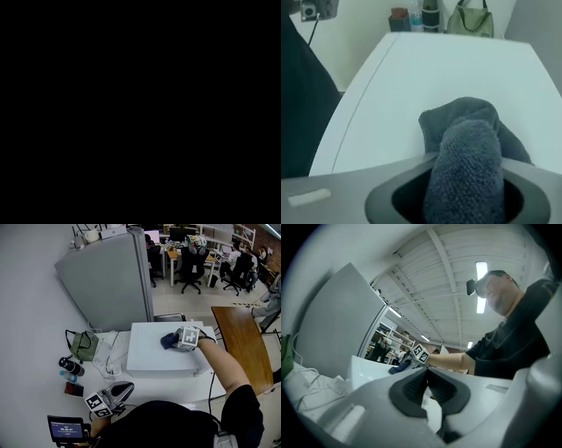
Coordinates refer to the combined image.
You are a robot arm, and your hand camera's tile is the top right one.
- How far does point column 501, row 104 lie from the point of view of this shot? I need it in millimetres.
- That's 143 mm.
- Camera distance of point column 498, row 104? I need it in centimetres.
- The depth is 14.5 cm.
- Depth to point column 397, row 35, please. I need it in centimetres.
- Point column 397, row 35 sits about 24.6 cm away.
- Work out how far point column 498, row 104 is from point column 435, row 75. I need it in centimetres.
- My estimate is 8.9 cm.
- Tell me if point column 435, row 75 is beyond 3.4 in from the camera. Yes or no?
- Yes
